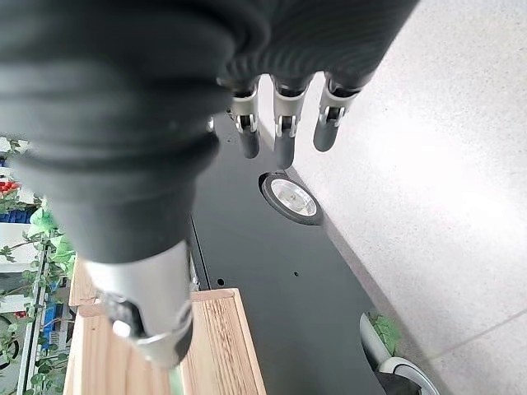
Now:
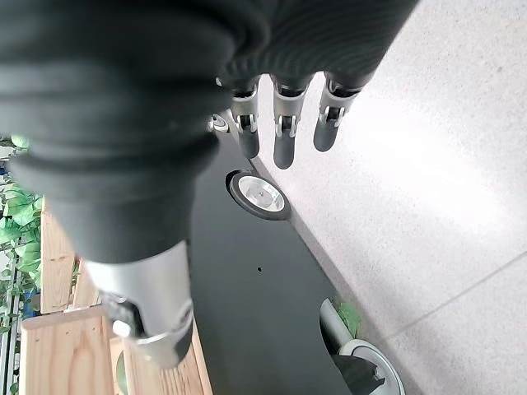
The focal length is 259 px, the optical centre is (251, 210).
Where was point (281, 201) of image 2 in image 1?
[313, 205]
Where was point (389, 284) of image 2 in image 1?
[435, 299]
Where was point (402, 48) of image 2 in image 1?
[456, 50]
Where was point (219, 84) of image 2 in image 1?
on the gripper
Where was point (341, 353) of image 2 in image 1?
[381, 370]
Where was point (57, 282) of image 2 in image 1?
[87, 276]
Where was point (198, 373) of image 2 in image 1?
[253, 378]
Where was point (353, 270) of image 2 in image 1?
[393, 282]
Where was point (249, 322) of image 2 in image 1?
[289, 329]
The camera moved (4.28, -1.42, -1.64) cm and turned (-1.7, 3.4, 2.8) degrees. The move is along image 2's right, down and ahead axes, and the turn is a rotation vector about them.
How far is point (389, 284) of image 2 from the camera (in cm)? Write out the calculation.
Match in image 1: (435, 299)
Lens distortion: small
Corrected for the turn = (435, 299) rotated by (1.7, -3.4, -2.8) degrees = (415, 279)
Shift in x = 415 − 389 = 26 px
Pixels from centre = 415 − 251 = 164 px
Depth = (focal length × move right − pixels from centre × move ahead) / shift = (259 × 4.28 − 164 × (-1.64)) / 26 = (1108.52 − (-268.96)) / 26 = 1377.48 / 26 = 53.0 cm
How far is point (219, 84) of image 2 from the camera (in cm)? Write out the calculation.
Match in image 1: it moves with the camera, so can't triangulate
Depth ≈ 5.9 cm
